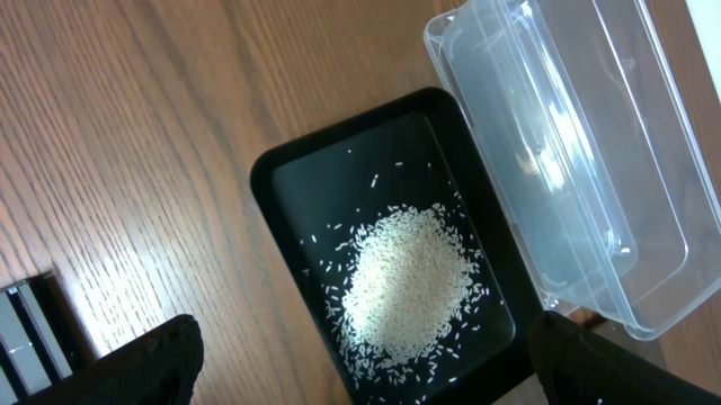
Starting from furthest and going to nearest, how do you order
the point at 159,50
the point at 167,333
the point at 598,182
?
the point at 598,182
the point at 159,50
the point at 167,333

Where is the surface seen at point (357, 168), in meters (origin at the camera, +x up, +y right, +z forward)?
(0.031, -0.005, 0.322)

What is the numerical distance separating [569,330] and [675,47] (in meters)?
0.548

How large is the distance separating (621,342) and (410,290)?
26.3cm

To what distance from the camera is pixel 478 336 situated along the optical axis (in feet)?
1.149

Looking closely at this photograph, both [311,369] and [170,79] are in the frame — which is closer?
[170,79]

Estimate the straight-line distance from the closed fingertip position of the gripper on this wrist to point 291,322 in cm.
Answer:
22.5

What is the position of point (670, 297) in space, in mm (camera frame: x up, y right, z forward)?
(-80, 260, 306)

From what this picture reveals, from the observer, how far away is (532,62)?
1.230 feet

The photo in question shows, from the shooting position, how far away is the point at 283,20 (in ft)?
1.005

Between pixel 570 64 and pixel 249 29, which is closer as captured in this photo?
pixel 249 29

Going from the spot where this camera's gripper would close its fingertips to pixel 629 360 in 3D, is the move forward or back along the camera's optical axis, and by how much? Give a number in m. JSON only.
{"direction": "back", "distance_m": 0.029}

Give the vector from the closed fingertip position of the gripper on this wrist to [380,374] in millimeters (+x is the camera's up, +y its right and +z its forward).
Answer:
(-117, 16, 227)

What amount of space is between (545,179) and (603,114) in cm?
12.0

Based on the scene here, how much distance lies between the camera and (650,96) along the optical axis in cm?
30.9

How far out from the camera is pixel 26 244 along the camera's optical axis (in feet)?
0.838

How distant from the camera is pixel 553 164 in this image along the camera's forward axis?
0.921 feet

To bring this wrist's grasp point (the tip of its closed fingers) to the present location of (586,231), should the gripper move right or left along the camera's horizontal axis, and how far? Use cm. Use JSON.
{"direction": "right", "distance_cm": 17.4}

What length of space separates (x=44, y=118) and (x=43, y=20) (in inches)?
2.79

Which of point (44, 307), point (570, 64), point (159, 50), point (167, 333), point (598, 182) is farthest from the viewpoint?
point (598, 182)

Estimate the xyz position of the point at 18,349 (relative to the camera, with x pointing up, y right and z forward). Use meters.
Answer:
(-0.096, -0.228, 0.239)

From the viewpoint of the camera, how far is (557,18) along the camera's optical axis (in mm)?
349

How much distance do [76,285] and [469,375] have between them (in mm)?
337

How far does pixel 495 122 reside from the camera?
32.1 centimetres

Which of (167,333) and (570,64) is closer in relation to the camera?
(167,333)

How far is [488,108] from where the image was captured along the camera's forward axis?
12.76 inches

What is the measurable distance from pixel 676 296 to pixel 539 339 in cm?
30.8
